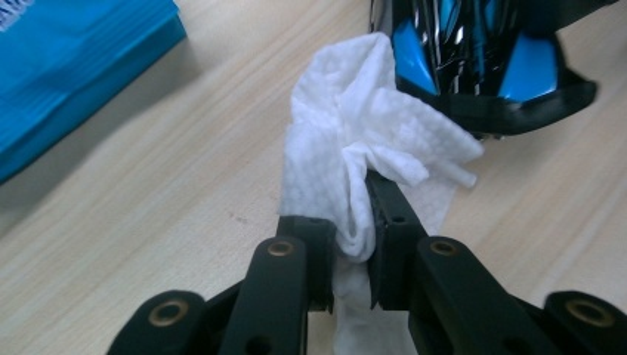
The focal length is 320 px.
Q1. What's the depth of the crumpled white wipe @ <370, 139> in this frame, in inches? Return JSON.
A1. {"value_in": 3.3}

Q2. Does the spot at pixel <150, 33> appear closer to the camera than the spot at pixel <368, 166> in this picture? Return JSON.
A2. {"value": false}

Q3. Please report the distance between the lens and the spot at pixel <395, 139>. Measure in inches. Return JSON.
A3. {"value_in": 3.4}

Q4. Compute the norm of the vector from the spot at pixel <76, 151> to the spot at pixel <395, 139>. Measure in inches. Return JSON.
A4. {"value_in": 5.1}

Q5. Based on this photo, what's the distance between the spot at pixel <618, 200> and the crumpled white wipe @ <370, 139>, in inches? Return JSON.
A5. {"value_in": 4.1}

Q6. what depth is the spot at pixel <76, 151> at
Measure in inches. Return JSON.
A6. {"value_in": 5.2}

